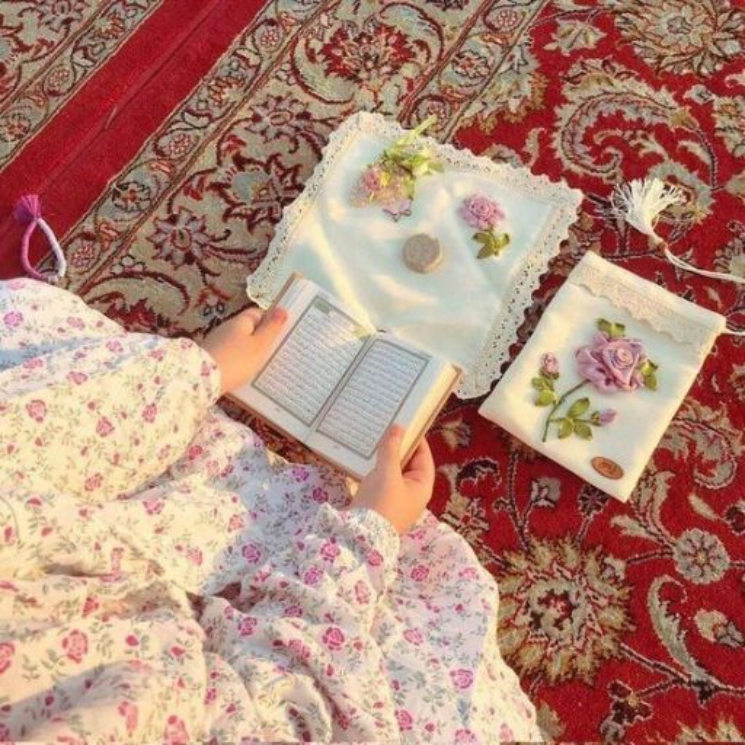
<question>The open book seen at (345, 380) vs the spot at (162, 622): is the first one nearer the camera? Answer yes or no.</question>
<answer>No.</answer>
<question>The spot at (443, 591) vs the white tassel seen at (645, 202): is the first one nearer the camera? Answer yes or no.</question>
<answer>Yes.</answer>
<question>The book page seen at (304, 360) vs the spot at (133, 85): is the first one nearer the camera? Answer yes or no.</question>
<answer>Yes.</answer>
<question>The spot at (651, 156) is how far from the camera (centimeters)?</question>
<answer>The spot at (651, 156) sits about 158.5 cm away.</answer>
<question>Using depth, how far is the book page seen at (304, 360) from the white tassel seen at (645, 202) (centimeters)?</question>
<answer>The distance is about 42.4 cm.</answer>
